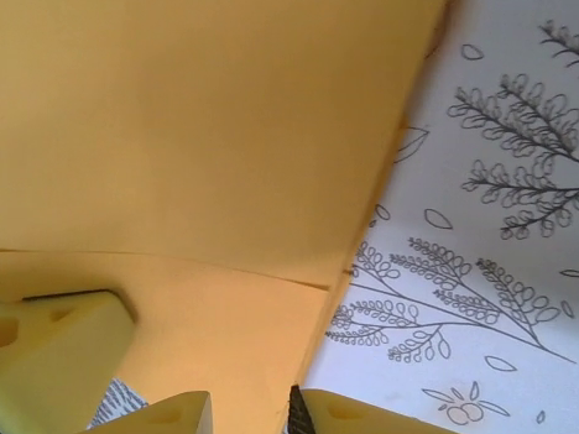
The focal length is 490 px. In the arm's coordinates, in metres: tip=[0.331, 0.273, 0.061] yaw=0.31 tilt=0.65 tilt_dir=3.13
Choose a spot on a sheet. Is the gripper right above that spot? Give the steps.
Sheet: at (494, 385)
Spot straight below the gripper: (355, 320)
Offset right in the picture ≈ 0.035 m
Offset up in the picture ≈ -0.008 m
Picture right, in the arm's axes = (cos(yaw), sin(yaw)) = (cos(0.31), sin(0.31)) = (0.952, 0.305)
Picture up, in the arm's axes = (-sin(yaw), cos(yaw)) = (-0.305, 0.952)
Move = offset right × picture right + offset up × picture up = 0.035 × (0.952, 0.305) + (-0.008) × (-0.305, 0.952) = (0.036, 0.003) m
Goal = tip + move = (0.331, 0.273) + (0.036, 0.003) = (0.367, 0.276) m
Distance to move = √(0.036² + 0.003²) = 0.036 m
Lined up (within 0.02 m)? 0.036 ≥ 0.02, so no
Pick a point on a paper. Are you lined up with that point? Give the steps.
Paper: at (155, 98)
Spot straight below the gripper: (355, 320)
Offset right in the picture ≈ -0.029 m
Offset up in the picture ≈ 0.060 m
Picture right, in the arm's axes = (cos(yaw), sin(yaw)) = (cos(0.31), sin(0.31)) = (0.952, 0.305)
Picture up, in the arm's axes = (-sin(yaw), cos(yaw)) = (-0.305, 0.952)
Move = offset right × picture right + offset up × picture up = -0.029 × (0.952, 0.305) + 0.060 × (-0.305, 0.952) = (-0.046, 0.048) m
Goal = tip + move = (0.331, 0.273) + (-0.046, 0.048) = (0.285, 0.321) m
Distance to move = √((-0.046)² + 0.048²) = 0.066 m
Lined up (within 0.02 m)? 0.066 ≥ 0.02, so no
